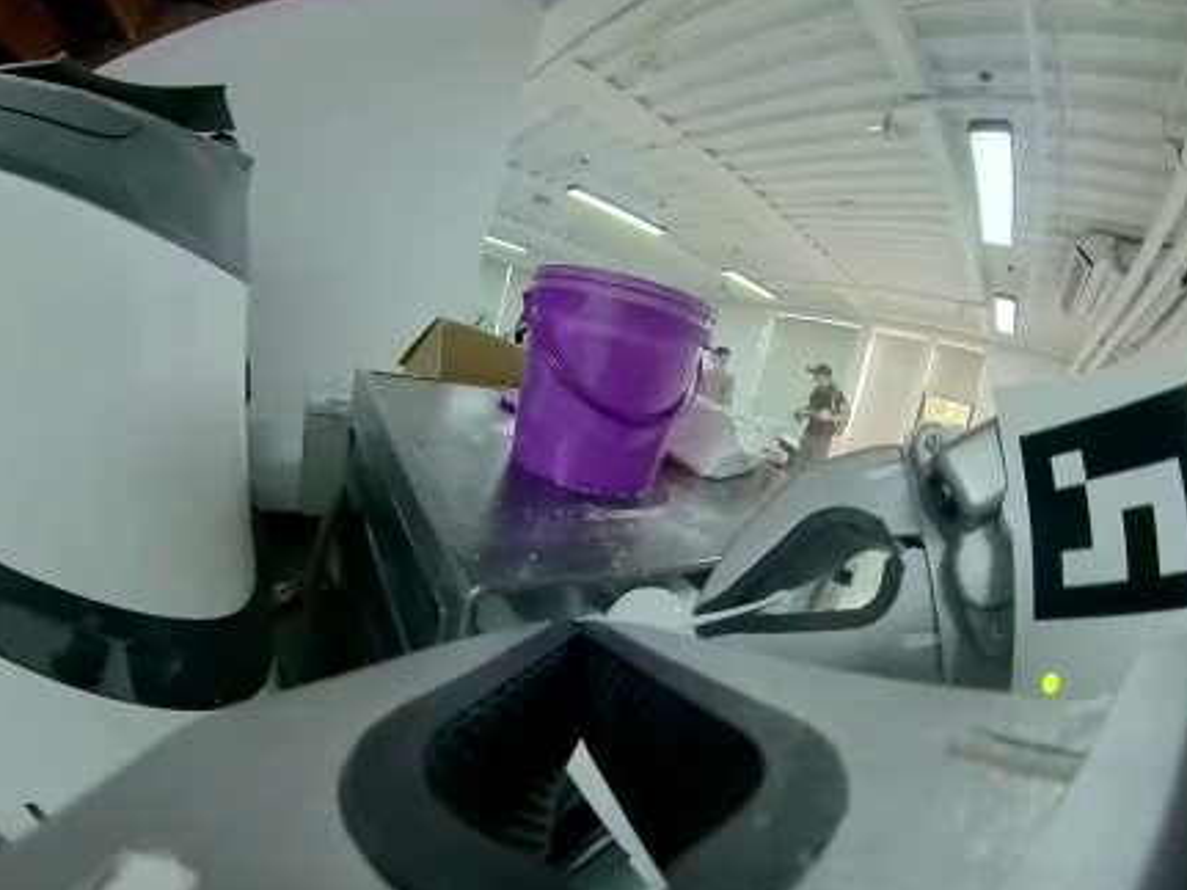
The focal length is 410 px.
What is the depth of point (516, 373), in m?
1.254
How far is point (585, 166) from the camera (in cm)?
341.5
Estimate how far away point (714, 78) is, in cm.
183.5
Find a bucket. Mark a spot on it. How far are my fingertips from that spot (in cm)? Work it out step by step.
Where the fingertips would meet: pixel (598, 608), depth ≈ 11.0 cm
Bucket: pixel (612, 351), depth ≈ 29.2 cm
Forward = object depth - fingertip depth = 29.2 - 11.0 = 18.2 cm
Right of the fingertips ≈ 2.3 cm
Down from the fingertips ≈ -10.1 cm
Distance = sqrt(forward^2 + right^2 + down^2) = sqrt(18.2^2 + 2.3^2 + (-10.1)^2) = 20.9 cm
